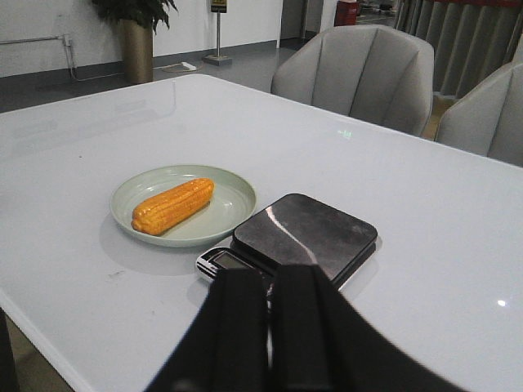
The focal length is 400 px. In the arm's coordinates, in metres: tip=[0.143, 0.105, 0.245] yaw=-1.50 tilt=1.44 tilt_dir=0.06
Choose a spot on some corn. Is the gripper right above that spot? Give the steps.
Corn: pixel (164, 210)
Going straight down, the gripper lands at: (269, 296)
Offset right in the image ≈ -0.114 m
Offset up in the image ≈ 0.342 m
Image right, in the arm's axes = (cos(yaw), sin(yaw)) = (cos(-1.50), sin(-1.50)) = (0.071, -0.997)
Image up, in the arm's axes = (-sin(yaw), cos(yaw)) = (0.997, 0.071)
Move = offset right · image right + offset up · image up = -0.114 · (0.071, -0.997) + 0.342 · (0.997, 0.071) = (0.333, 0.138) m
New position = tip + move = (0.143, 0.105) + (0.333, 0.138) = (0.476, 0.243) m
Length of the move = √(0.333² + 0.138²) = 0.360 m
Lined up (within 0.02 m)? 0.360 ≥ 0.02, so no
